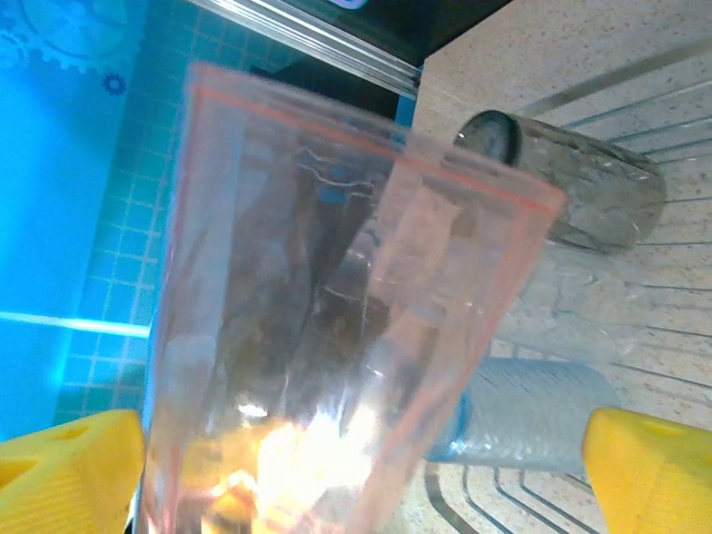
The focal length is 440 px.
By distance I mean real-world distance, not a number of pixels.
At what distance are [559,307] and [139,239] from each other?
53.9cm

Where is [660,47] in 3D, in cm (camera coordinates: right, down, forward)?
(25.2, -18.7, 35.9)

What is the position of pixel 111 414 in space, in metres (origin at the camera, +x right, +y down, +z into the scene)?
(-0.050, 0.029, 0.088)

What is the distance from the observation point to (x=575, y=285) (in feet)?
1.150

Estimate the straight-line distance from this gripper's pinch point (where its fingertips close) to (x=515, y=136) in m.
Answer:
0.220

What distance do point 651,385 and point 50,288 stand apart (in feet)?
2.178

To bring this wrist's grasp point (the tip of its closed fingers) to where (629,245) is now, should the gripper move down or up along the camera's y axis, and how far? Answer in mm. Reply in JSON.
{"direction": "up", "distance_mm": 54}

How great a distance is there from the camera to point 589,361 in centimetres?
35.9

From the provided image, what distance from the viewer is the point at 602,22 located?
416 mm

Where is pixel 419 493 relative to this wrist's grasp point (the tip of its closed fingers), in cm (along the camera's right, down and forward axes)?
(7.2, 22.7, 41.7)

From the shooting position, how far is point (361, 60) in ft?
2.367

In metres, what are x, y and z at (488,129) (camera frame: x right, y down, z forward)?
(0.082, -0.089, 0.272)

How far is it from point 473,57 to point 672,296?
424mm

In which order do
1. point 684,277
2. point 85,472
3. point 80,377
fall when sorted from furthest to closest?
point 80,377
point 684,277
point 85,472

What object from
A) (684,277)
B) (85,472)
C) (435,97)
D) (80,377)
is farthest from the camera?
(435,97)

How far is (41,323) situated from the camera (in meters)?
0.558

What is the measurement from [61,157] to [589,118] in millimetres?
623

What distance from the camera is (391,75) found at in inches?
29.51

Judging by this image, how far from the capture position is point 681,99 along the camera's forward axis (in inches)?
13.21

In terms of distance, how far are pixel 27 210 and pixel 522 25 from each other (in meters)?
0.655

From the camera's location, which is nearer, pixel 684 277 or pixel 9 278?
pixel 684 277

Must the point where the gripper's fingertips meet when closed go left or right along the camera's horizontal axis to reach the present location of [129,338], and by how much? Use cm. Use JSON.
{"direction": "left", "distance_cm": 32.0}

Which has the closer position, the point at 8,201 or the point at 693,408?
the point at 693,408

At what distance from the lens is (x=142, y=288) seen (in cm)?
61.0

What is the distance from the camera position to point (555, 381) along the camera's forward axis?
0.286 m

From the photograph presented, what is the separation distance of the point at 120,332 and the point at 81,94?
0.321 meters

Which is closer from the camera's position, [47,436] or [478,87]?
[47,436]
